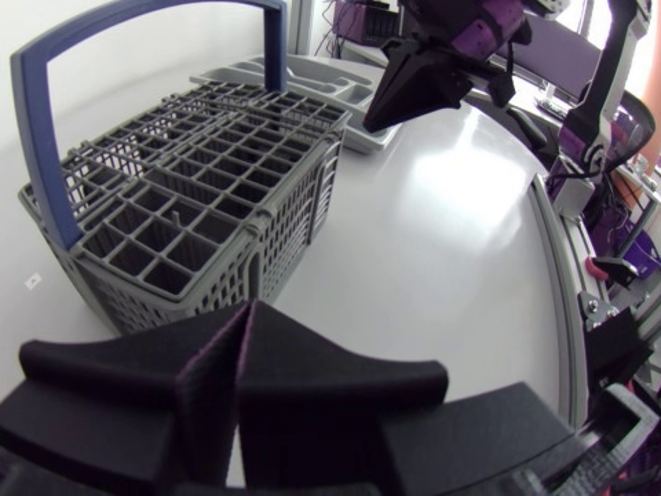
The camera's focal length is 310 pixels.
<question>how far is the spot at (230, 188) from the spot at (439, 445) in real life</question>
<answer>Roughly 0.14 m in a straight line.</answer>
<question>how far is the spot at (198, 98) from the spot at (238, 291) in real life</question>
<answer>Roughly 0.16 m in a straight line.</answer>
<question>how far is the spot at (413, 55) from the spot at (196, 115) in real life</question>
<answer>Roughly 0.18 m in a straight line.</answer>
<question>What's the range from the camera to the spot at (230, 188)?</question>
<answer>It's 0.15 m away.</answer>
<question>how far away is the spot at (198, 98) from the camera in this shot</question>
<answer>Its depth is about 0.21 m.</answer>
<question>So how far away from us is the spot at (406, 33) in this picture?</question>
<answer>It's 1.04 m away.</answer>
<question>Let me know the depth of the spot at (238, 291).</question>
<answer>Roughly 0.15 m.</answer>
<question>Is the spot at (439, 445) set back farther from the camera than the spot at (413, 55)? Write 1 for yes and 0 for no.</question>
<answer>0</answer>
